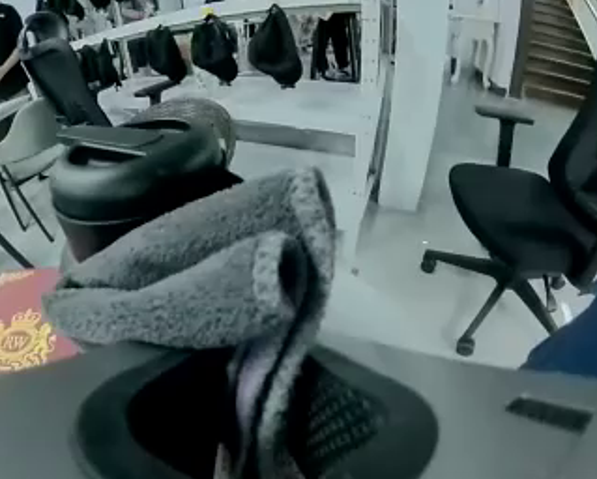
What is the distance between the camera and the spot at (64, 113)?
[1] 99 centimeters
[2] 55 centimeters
[1] 99 centimeters
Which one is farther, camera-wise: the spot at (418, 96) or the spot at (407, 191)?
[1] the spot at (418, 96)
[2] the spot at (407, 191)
[2] the spot at (407, 191)
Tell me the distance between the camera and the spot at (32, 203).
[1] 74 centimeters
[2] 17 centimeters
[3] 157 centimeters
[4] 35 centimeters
[3] 157 centimeters
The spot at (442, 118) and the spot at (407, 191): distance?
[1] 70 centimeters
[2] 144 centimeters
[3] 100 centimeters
[2] 144 centimeters
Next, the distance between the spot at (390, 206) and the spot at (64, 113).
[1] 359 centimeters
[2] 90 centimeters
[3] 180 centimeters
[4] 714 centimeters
[3] 180 centimeters
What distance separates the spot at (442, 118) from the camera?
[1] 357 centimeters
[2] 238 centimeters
[2] 238 centimeters
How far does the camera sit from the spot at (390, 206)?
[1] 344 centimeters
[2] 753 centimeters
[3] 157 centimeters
[3] 157 centimeters
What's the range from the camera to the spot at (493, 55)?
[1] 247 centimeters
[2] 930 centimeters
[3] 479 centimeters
[1] 247 centimeters
